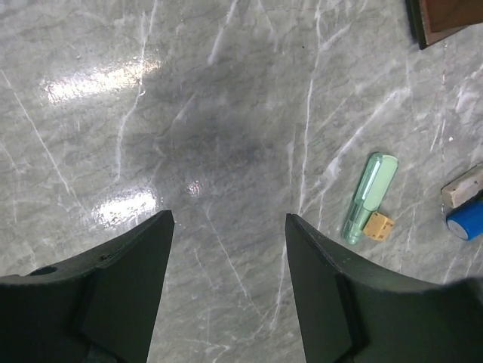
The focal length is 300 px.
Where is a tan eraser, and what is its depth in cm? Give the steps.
Location: (460, 190)
Edge pixels: (459, 177), (472, 196)
Apparent size = √((472 − 459)² + (196 − 177)²) = 23 px
True size ≈ 2.3 cm
Depth = focal length × true size / apparent size = 300 × 2.3 / 23 = 30.0 cm
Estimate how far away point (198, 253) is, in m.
0.244
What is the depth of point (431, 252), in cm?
30.9
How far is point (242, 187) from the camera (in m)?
0.236
